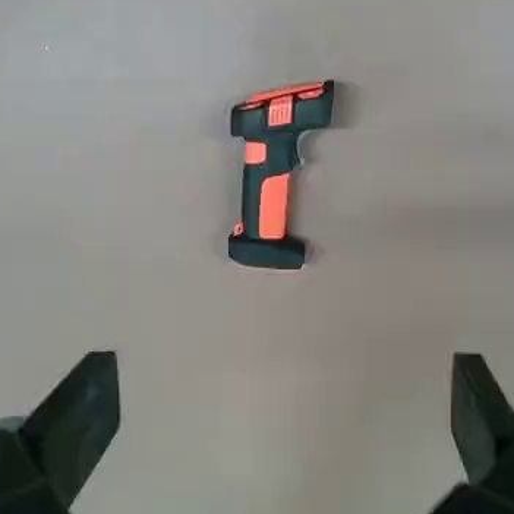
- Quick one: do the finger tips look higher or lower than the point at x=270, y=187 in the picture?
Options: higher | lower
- lower
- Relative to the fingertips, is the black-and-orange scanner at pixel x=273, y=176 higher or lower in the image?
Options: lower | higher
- higher
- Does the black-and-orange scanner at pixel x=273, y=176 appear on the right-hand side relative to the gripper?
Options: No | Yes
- No
